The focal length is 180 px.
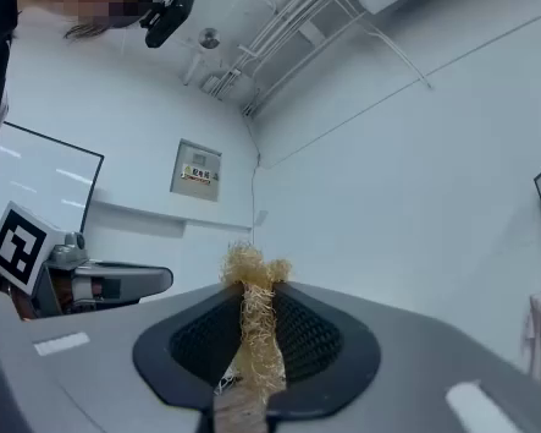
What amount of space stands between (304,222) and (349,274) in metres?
0.550

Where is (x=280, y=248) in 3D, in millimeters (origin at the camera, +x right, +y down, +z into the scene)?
(91, 299, 1707)

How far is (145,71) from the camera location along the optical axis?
4.607ft

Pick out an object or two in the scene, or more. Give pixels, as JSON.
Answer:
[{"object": "fibres", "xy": [258, 311]}]

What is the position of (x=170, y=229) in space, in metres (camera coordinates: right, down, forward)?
(-0.868, 0.127, 1.486)

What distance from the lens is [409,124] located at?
3.076 ft

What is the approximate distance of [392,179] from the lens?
1.027m

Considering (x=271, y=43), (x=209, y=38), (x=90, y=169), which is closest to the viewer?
(x=90, y=169)

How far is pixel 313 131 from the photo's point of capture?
1.561m

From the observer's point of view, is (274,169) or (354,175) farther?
(274,169)

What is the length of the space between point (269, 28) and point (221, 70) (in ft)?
2.379

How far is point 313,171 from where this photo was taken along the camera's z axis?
1527 mm

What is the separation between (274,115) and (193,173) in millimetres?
1200

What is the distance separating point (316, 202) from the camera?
1.464 m

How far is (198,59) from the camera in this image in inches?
55.81

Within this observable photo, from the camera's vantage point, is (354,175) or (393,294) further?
(354,175)

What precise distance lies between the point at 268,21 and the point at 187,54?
3.073 feet

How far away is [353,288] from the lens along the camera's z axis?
45.00 inches
